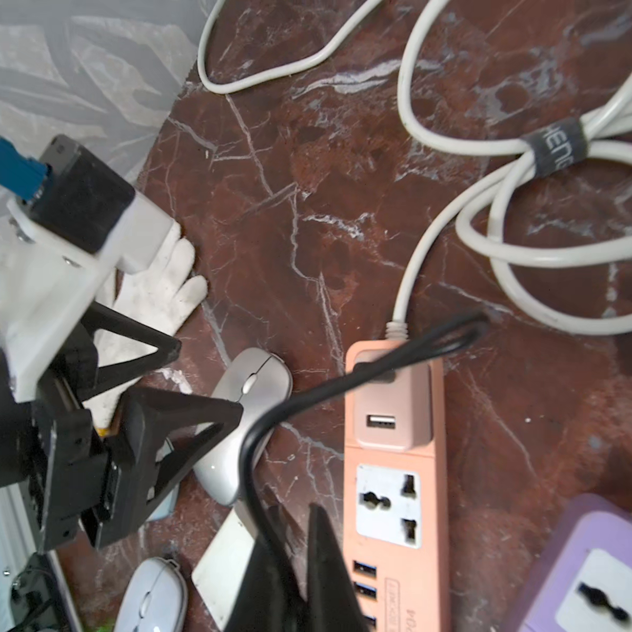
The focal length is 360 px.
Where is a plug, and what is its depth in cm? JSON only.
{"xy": [394, 398], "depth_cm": 18.9}
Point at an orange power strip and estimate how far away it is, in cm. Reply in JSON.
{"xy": [394, 483], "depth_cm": 18.6}
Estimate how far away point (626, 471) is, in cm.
16.3
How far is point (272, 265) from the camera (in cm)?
29.2
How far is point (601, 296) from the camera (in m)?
0.179
